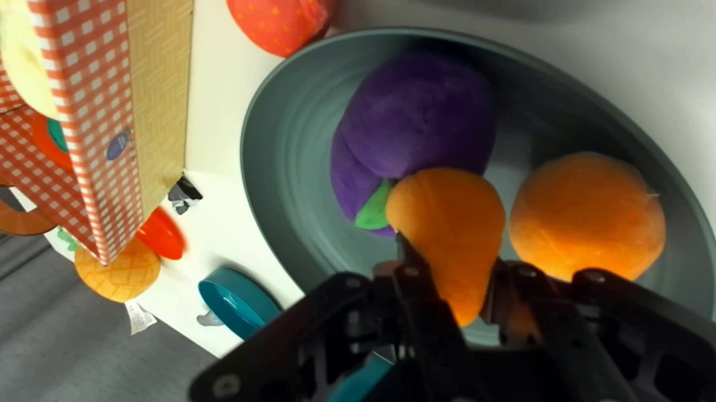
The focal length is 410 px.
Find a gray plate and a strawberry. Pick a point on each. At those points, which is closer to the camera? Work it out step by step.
Gray plate: pixel (305, 218), depth ≈ 29.3 cm
Strawberry: pixel (277, 23), depth ≈ 16.5 cm
Comparison: 16.5 < 29.3
Answer: strawberry
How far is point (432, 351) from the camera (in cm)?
8.6
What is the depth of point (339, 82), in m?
0.205
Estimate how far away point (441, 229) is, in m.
0.134
